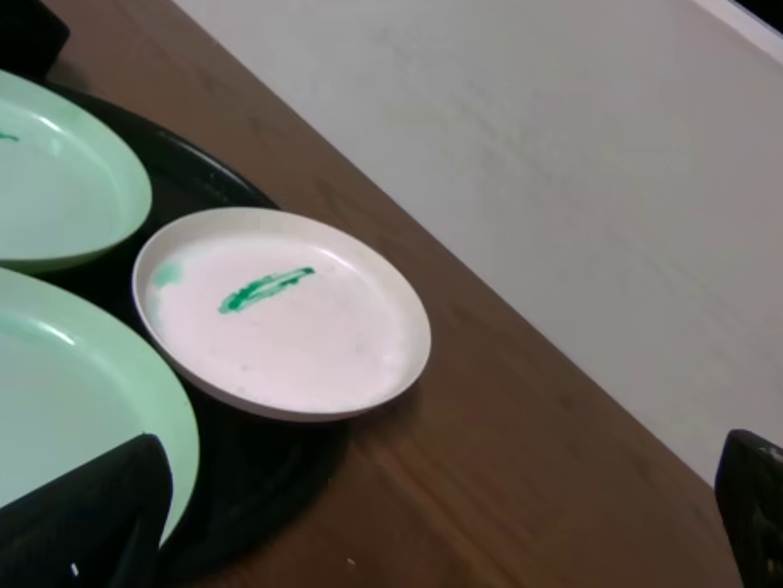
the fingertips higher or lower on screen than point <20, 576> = higher
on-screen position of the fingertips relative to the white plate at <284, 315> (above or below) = below
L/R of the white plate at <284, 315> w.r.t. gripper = left
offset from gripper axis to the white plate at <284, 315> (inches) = 3.9 to the left, then 4.1 down
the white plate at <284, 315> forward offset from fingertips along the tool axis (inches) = 9.8
